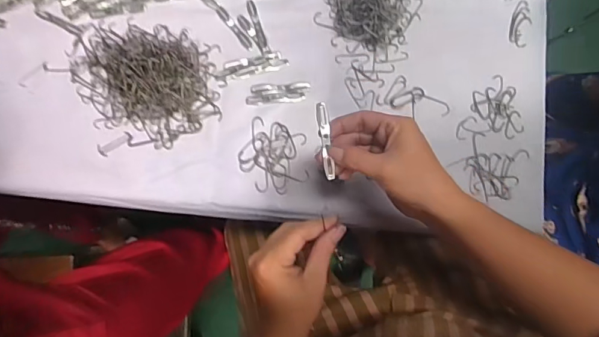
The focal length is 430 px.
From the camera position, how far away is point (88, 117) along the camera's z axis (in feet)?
1.748

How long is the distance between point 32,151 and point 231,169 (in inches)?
9.45

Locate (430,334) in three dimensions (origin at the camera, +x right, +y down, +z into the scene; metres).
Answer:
(0.133, 0.167, 0.423)

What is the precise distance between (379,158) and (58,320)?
1.631 ft

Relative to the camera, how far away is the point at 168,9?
0.546 meters

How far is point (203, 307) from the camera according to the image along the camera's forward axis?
1.235m

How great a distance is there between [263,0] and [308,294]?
362 mm

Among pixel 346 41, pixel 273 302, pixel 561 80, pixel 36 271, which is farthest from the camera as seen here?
pixel 561 80

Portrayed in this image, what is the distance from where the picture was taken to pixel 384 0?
20.15 inches

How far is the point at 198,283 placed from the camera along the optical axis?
82.0 centimetres

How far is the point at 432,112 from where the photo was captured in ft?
1.618

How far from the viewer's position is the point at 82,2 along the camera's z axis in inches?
21.75

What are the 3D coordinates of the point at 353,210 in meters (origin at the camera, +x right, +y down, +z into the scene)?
(0.063, 0.048, 0.490)

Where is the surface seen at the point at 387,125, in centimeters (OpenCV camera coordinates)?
(7.8, -3.8, 37.1)

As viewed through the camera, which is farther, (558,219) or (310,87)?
(558,219)

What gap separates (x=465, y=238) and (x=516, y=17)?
1.005 feet

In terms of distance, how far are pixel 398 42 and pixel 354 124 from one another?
0.182m

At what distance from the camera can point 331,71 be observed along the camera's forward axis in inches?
20.22

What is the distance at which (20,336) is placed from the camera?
563 mm

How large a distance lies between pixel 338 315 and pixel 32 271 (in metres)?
0.454

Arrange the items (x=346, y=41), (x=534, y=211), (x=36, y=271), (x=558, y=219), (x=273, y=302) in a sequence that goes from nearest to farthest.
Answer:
(x=273, y=302), (x=534, y=211), (x=346, y=41), (x=558, y=219), (x=36, y=271)

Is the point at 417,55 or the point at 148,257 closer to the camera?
the point at 417,55

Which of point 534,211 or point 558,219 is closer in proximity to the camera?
point 534,211
